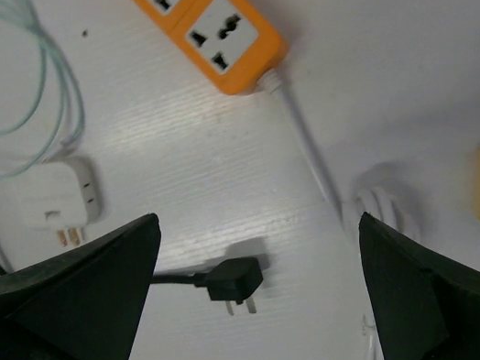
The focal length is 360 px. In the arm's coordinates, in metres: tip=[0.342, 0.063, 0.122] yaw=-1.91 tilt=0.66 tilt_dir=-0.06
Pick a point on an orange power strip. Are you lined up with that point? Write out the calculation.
Orange power strip: at (196, 6)
Going straight down, the gripper lands at: (297, 168)
Gap right in the image ≈ -0.056 m
Gap up in the image ≈ 0.101 m
Image right, in the arm's axes = (cos(yaw), sin(yaw)) = (cos(-1.91), sin(-1.91)) = (-0.333, -0.943)
Image up, in the arm's axes = (-sin(yaw), cos(yaw)) = (0.943, -0.333)
Move = gap right · image right + gap up · image up = -0.056 · (-0.333, -0.943) + 0.101 · (0.943, -0.333) = (0.114, 0.019) m
New position = tip + move = (0.342, 0.063) + (0.114, 0.019) = (0.456, 0.082) m
Distance to move = √(0.114² + 0.019²) = 0.116 m
Lined up (within 0.02 m)? 0.116 ≥ 0.02, so no
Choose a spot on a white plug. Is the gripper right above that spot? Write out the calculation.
White plug: at (56, 190)
Going straight down, the gripper lands at: (297, 168)
Gap right in the image ≈ -0.190 m
Gap up in the image ≈ -0.024 m
Image right, in the arm's axes = (cos(yaw), sin(yaw)) = (cos(-1.91), sin(-1.91)) = (-0.333, -0.943)
Image up, in the arm's axes = (-sin(yaw), cos(yaw)) = (0.943, -0.333)
Move = gap right · image right + gap up · image up = -0.190 · (-0.333, -0.943) + (-0.024) · (0.943, -0.333) = (0.041, 0.187) m
New position = tip + move = (0.342, 0.063) + (0.041, 0.187) = (0.383, 0.250) m
Distance to move = √(0.041² + 0.187²) = 0.191 m
Lined up (within 0.02 m)? 0.191 ≥ 0.02, so no
